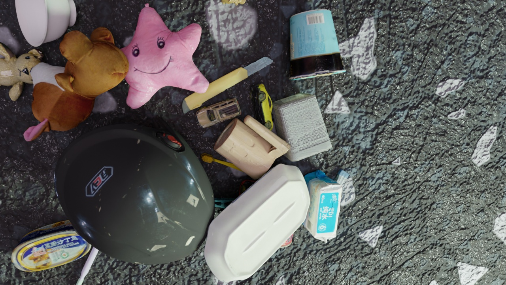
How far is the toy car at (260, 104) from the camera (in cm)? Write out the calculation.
Opposite edges: (260, 83), (271, 130)
Physical size ≈ 9.7 cm
Size in the image = √((271 − 260)² + (130 − 83)²) = 48 px
Focal length ≈ 360 px
Distance from the camera = focal length × physical size ÷ size in the image = 360 × 9.7 ÷ 48 = 72.7 cm
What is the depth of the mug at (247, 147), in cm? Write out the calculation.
Opposite edges: (224, 128), (272, 164)
Physical size ≈ 11.8 cm
Size in the image = √((272 − 224)² + (164 − 128)²) = 60 px
Distance from the camera = focal length × physical size ÷ size in the image = 360 × 11.8 ÷ 60 = 70.8 cm
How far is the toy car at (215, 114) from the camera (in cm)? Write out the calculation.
Opposite edges: (197, 120), (239, 105)
Physical size ≈ 8.9 cm
Size in the image = √((239 − 197)² + (120 − 105)²) = 45 px
Distance from the camera = focal length × physical size ÷ size in the image = 360 × 8.9 ÷ 45 = 71.2 cm
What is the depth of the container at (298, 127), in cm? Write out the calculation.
Opposite edges: (290, 96), (310, 156)
Physical size ≈ 13.0 cm
Size in the image = √((310 − 290)² + (156 − 96)²) = 63 px
Distance from the camera = focal length × physical size ÷ size in the image = 360 × 13.0 ÷ 63 = 74.3 cm
